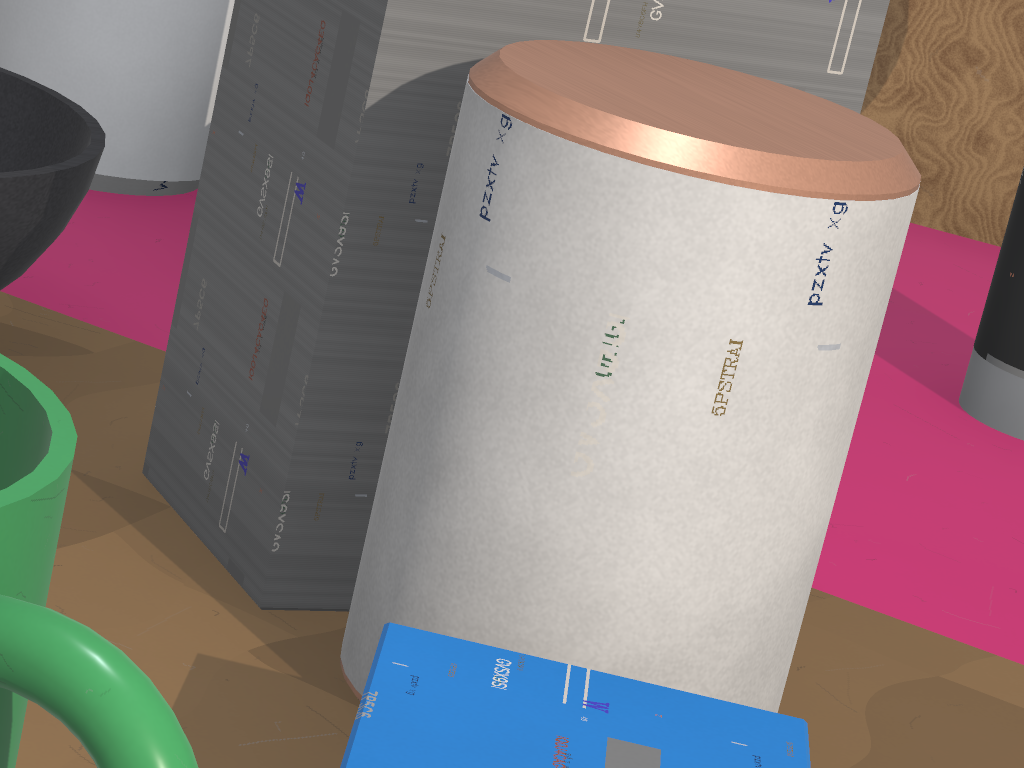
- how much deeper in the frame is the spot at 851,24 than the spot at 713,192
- 93 mm
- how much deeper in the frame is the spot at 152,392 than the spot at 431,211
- 115 mm
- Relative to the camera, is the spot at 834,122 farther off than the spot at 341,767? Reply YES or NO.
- YES
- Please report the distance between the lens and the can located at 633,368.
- 441 mm
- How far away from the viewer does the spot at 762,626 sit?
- 465 mm
